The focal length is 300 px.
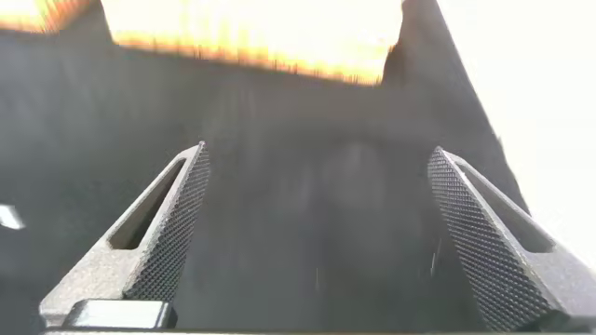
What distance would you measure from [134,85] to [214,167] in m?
0.163

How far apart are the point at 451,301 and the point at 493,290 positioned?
0.183 metres

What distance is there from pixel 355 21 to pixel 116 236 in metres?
0.391

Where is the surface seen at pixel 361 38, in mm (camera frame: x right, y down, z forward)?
(88, -176, 400)

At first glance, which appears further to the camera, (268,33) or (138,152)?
(268,33)

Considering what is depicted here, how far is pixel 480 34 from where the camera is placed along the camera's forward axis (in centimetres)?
53.1

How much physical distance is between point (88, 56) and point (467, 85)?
20.43 inches

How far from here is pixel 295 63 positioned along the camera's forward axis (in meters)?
0.422

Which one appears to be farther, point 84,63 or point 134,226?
point 84,63

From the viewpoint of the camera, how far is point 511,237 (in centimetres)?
8.6

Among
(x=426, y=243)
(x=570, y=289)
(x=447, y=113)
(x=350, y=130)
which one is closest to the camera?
(x=570, y=289)

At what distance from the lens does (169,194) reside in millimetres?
101

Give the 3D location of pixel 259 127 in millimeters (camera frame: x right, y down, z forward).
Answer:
(-41, -48, 340)

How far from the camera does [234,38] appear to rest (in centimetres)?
40.4

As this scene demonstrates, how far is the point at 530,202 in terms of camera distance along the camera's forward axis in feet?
1.027

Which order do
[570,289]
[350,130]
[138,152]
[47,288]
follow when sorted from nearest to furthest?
1. [570,289]
2. [47,288]
3. [138,152]
4. [350,130]

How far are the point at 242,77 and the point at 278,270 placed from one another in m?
0.256

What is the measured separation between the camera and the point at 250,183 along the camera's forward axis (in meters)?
0.294

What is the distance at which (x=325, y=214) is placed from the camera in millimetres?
282

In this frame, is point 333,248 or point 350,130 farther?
point 350,130

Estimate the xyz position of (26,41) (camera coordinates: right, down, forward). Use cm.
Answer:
(-35.0, -16.8, 38.9)

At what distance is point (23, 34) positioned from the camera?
397mm

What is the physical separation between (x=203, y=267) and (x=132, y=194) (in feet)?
0.327
